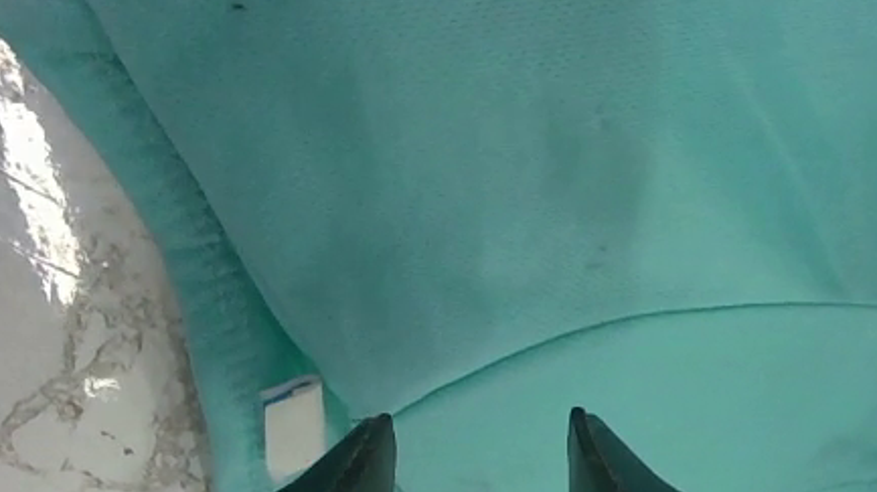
Q1. Looking at this photo, which direction (right or left) should the gripper shift to line up with the teal cloth @ [728, 162]?
A1. Right

Q2. To get the small white label @ [292, 405] over to the teal cloth @ [728, 162], would it have to go right or left in the image?
A2. Right

Q3. Assuming the small white label @ [292, 405] stays put, should the teal cloth @ [728, 162] be carried down or up in the picture to reach it?
A3. Down

